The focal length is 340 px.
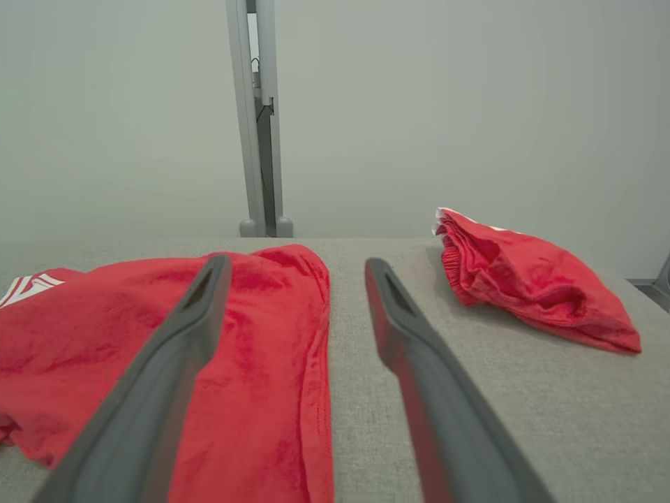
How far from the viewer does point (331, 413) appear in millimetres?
217

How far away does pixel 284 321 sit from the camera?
0.28m

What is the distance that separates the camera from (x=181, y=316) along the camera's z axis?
3.05 inches

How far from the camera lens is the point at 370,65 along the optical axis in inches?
25.08

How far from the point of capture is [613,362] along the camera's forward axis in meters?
0.28

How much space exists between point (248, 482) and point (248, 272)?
0.18m

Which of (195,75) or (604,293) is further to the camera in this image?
(195,75)

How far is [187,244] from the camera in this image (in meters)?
0.44

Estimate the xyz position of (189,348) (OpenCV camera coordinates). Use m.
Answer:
(-0.033, 0.022, 0.073)

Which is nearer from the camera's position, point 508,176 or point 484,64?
point 484,64

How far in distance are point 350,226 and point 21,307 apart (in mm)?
648

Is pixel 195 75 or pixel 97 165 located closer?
pixel 195 75

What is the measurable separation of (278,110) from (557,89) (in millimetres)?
536

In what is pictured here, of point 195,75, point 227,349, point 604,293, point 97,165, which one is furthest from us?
point 97,165

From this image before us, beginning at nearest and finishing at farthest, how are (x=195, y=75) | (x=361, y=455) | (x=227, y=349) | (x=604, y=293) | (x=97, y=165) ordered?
(x=361, y=455)
(x=227, y=349)
(x=604, y=293)
(x=195, y=75)
(x=97, y=165)

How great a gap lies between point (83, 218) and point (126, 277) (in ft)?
2.15

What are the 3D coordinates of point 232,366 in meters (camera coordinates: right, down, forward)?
(-0.073, 0.082, 0.237)

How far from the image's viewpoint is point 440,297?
341 mm

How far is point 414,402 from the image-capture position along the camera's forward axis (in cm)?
7.4

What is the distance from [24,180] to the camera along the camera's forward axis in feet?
2.21

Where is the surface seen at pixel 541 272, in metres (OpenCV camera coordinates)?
(0.184, 0.019, 0.323)

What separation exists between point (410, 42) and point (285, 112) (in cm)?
26.1

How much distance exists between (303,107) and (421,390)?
2.219ft
